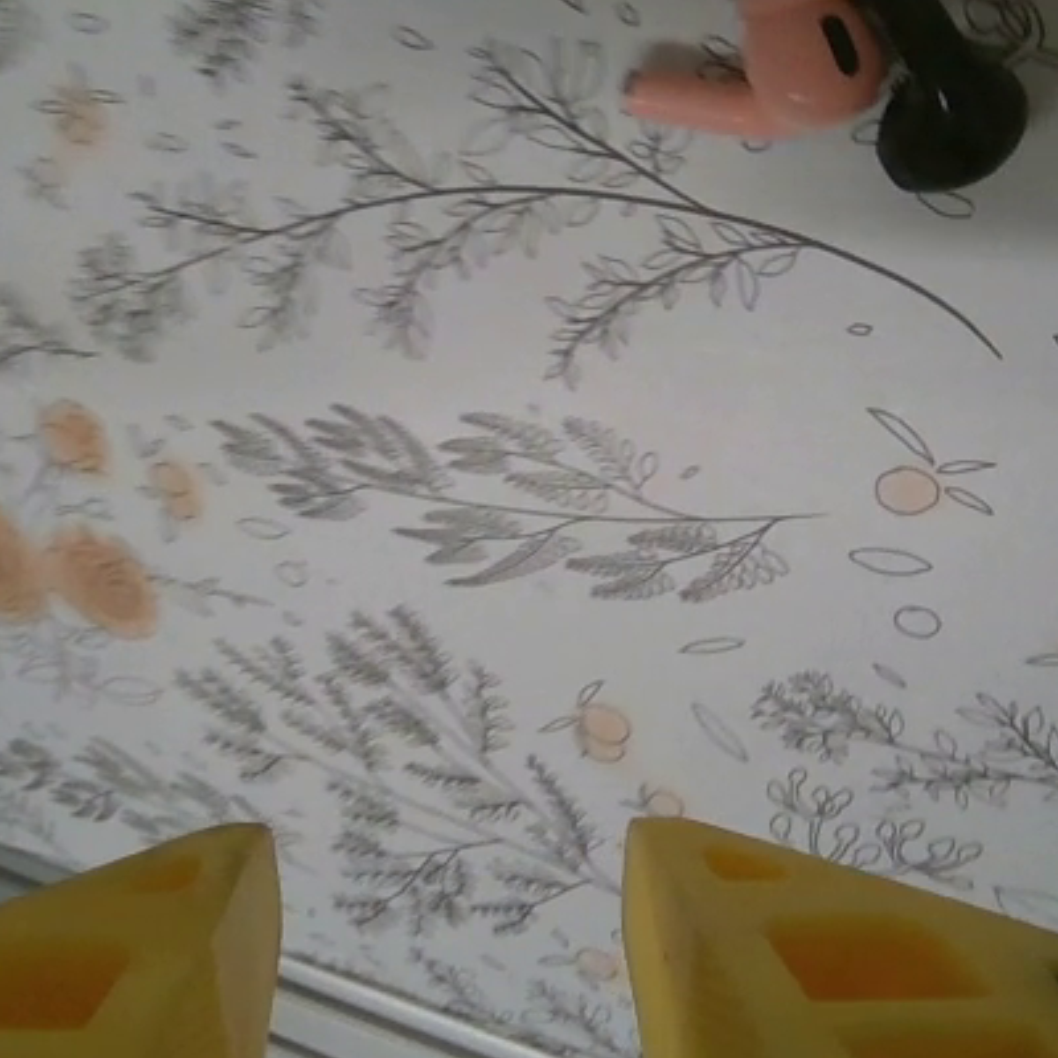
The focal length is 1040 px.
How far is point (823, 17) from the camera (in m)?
0.119
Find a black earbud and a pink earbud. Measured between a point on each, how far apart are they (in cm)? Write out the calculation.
Black earbud: at (950, 128), depth ≈ 11.8 cm
Pink earbud: at (810, 48), depth ≈ 11.9 cm
Offset in the image plane ≈ 1.8 cm
Depth offset = 11.9 - 11.8 = 0.1 cm
Distance = sqrt(offset in the image plane^2 + depth offset^2) = sqrt(1.8^2 + 0.1^2) = 1.8 cm
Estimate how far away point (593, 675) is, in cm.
19.1
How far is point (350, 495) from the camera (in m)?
0.197
